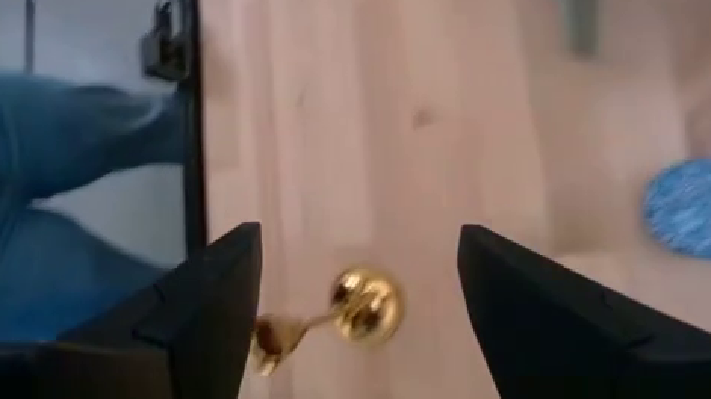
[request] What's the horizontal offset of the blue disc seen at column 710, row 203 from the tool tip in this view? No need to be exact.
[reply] Should be 22 centimeters right.
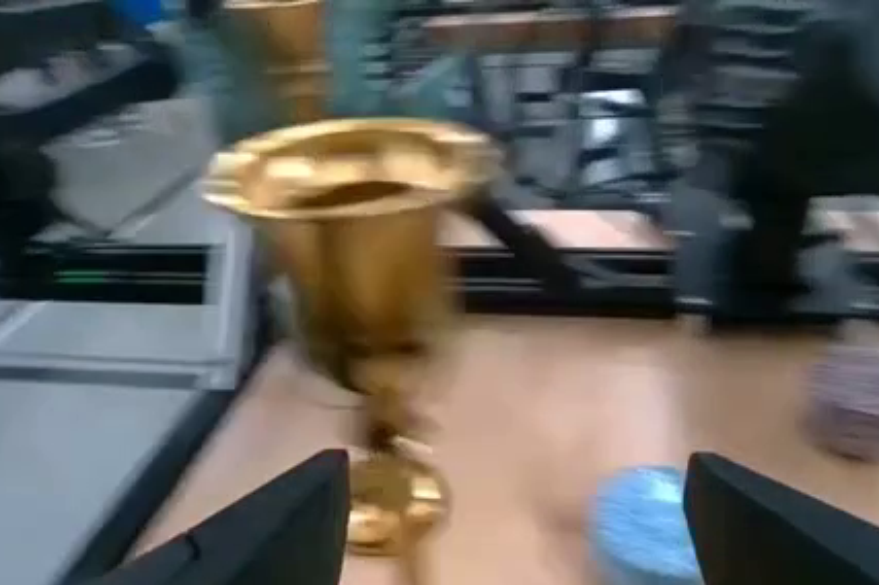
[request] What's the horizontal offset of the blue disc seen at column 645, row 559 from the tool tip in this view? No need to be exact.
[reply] Should be 6 centimeters right.
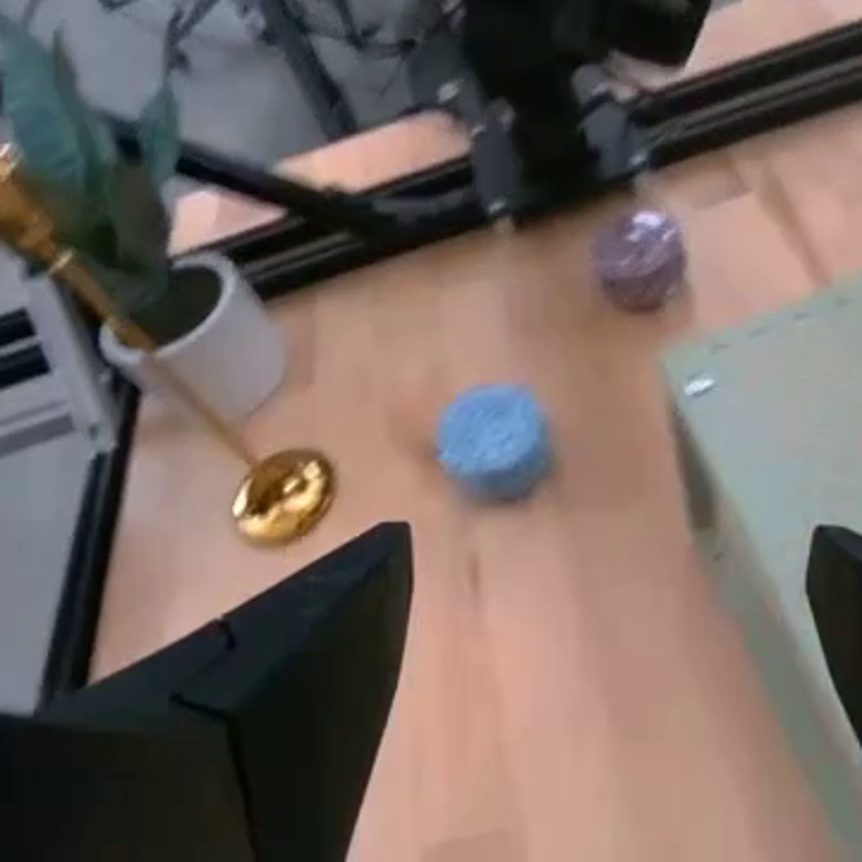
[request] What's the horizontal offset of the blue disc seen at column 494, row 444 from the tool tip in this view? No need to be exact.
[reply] Should be 4 centimeters left.
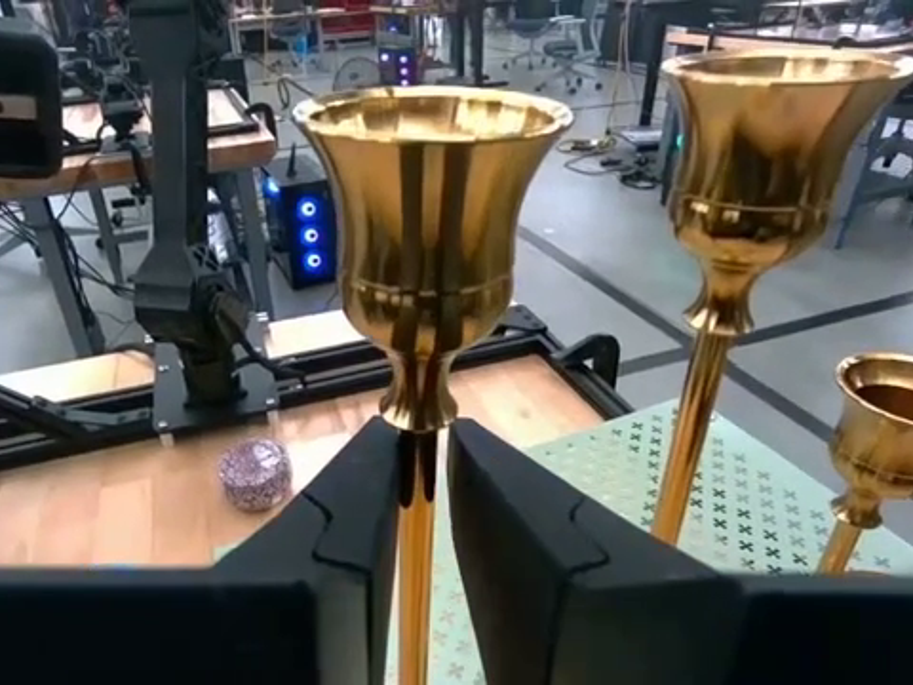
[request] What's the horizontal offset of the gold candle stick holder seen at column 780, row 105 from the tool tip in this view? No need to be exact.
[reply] Should be 5 centimeters right.
